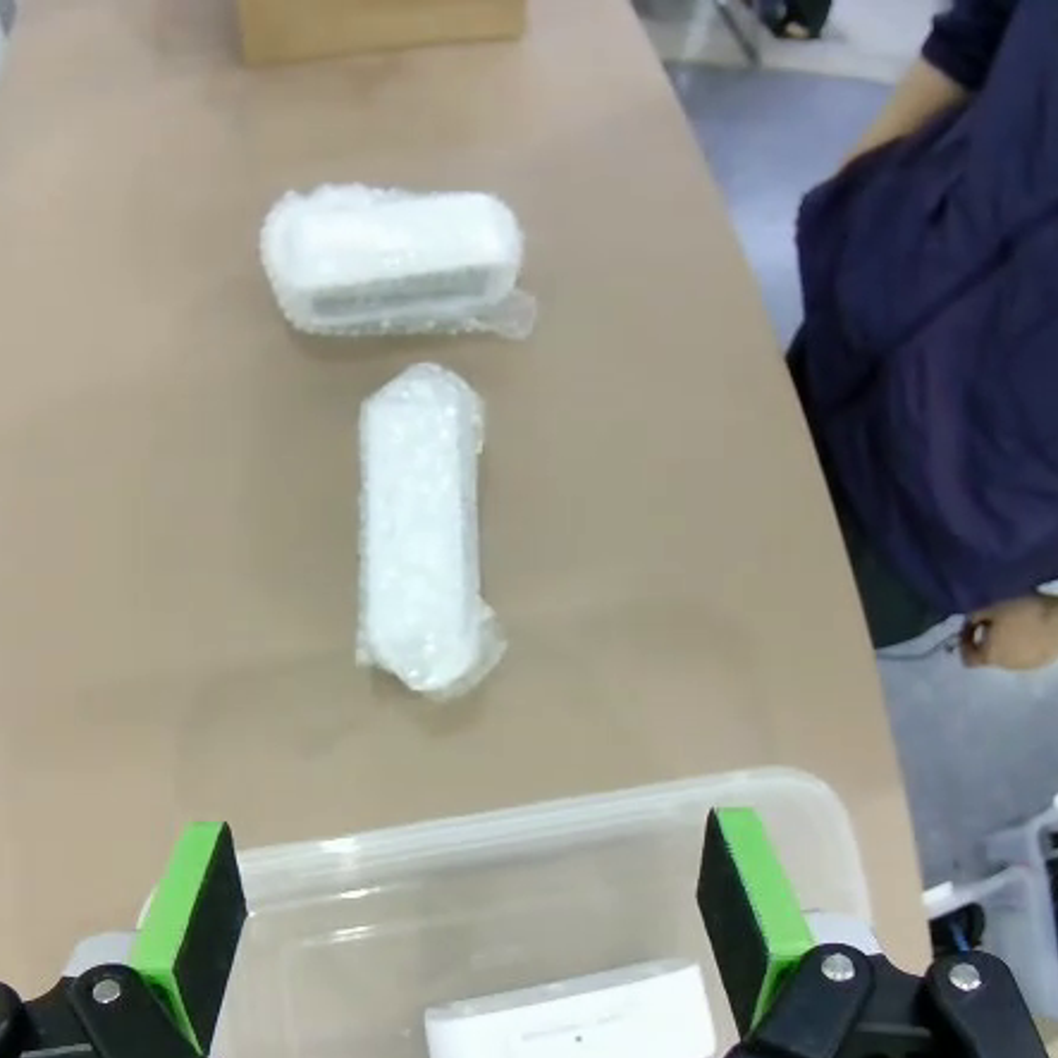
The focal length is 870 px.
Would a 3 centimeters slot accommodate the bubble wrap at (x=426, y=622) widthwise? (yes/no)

No

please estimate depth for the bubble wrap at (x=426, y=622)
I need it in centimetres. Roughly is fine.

41 centimeters

